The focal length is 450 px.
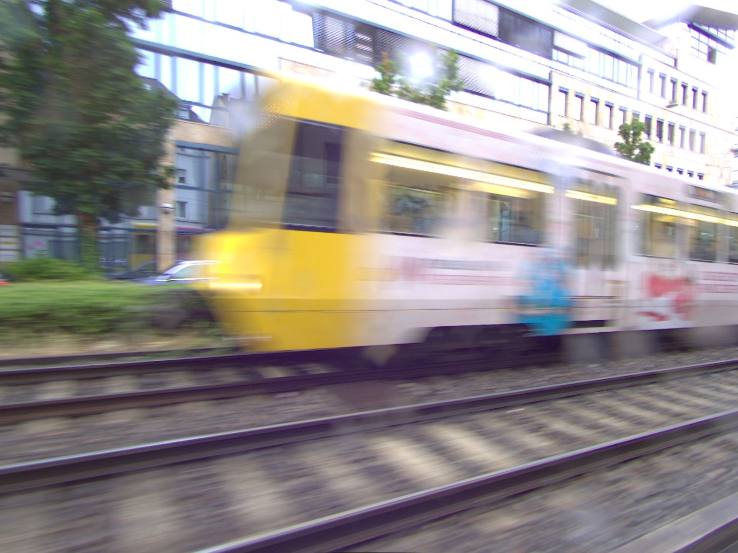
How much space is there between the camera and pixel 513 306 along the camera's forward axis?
6.69 metres

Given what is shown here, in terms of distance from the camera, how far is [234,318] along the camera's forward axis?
19.3ft

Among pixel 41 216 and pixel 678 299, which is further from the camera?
pixel 41 216

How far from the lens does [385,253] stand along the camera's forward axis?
5564 millimetres

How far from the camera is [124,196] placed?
49.1 feet

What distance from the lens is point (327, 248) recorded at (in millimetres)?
5218

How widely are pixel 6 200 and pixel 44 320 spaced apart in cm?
1149

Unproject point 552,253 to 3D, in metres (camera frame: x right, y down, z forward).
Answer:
(2.87, -0.35, 7.07)

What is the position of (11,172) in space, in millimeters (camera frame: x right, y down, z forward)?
(-11538, -3233, 14796)

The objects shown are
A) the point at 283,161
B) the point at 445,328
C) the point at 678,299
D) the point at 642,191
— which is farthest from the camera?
the point at 678,299

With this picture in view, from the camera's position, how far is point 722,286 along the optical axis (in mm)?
9962

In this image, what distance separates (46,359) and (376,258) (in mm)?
4681

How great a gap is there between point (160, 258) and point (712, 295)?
58.3 ft

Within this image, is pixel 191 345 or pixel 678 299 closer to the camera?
pixel 191 345

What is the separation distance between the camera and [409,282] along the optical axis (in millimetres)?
5746

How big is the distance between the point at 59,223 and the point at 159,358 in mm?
12331

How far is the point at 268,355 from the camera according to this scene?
22.7 feet

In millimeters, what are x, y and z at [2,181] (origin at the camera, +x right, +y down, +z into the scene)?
(-12260, -3073, 15357)

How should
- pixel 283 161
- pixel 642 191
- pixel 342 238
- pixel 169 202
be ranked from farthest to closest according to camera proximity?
pixel 169 202 > pixel 642 191 > pixel 283 161 > pixel 342 238

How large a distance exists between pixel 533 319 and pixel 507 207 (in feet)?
5.81

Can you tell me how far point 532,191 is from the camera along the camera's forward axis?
1001cm

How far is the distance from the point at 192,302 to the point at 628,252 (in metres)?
7.88

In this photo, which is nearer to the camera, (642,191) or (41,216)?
(642,191)
